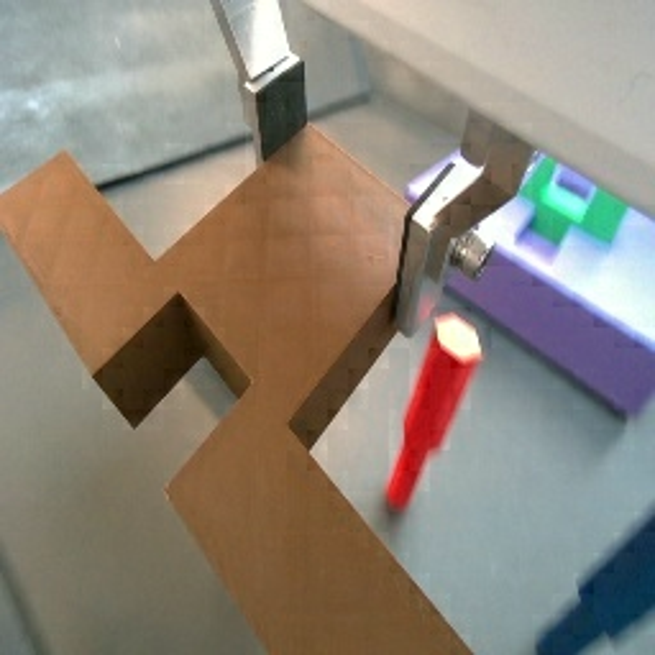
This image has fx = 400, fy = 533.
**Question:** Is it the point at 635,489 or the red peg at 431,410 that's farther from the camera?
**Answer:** The point at 635,489.

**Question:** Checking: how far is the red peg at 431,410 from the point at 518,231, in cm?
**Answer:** 23.1 centimeters.

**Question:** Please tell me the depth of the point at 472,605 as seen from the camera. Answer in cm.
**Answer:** 21.6 centimeters.

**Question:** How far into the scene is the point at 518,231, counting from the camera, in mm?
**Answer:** 363 millimeters.

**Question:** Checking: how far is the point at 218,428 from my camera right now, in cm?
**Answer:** 10.8 centimeters.

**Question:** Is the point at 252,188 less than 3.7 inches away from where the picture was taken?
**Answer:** No.

